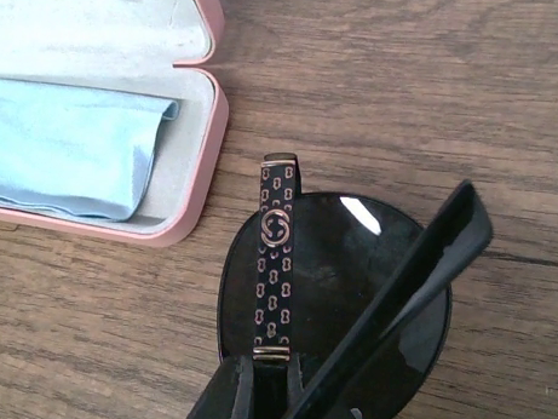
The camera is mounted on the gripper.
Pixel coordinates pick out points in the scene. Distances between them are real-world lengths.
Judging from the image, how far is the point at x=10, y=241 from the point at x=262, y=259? 14.6 centimeters.
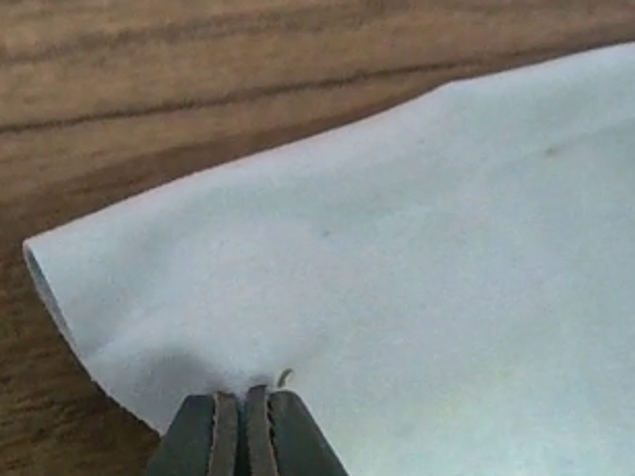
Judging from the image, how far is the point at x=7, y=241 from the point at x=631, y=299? 9.5 centimeters.
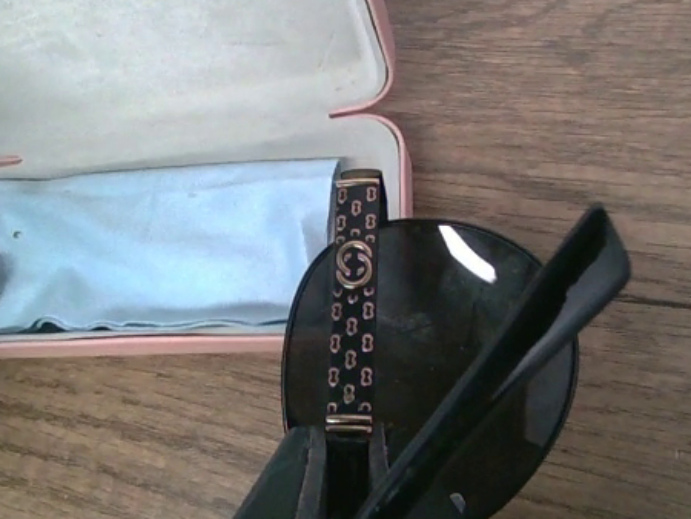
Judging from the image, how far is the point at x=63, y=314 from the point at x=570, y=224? 15.8 centimeters.
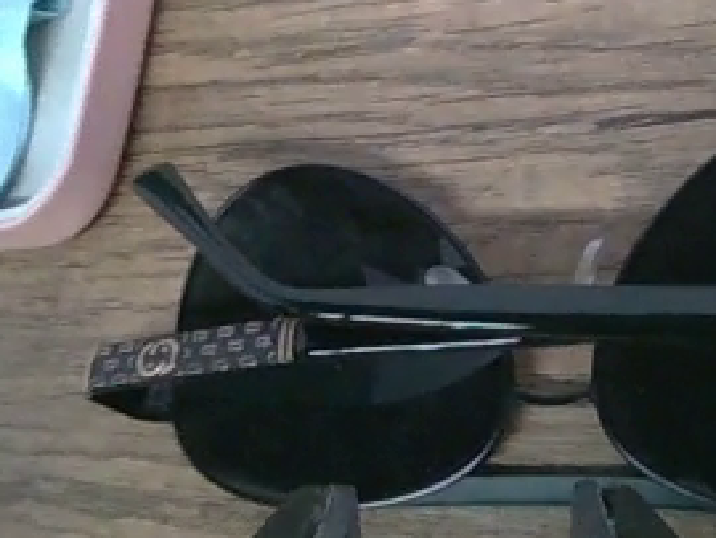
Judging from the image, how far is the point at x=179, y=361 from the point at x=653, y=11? 9.2 centimeters.
